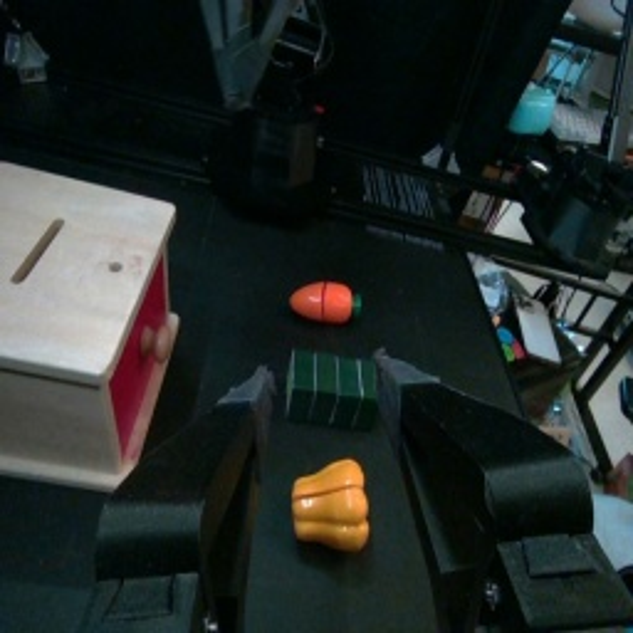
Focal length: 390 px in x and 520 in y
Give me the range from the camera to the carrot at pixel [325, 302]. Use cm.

41.7 centimeters

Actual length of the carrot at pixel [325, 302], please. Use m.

0.078 meters

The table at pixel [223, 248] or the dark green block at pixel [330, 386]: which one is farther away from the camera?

the table

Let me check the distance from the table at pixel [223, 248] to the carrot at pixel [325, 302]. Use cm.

14.4 centimeters

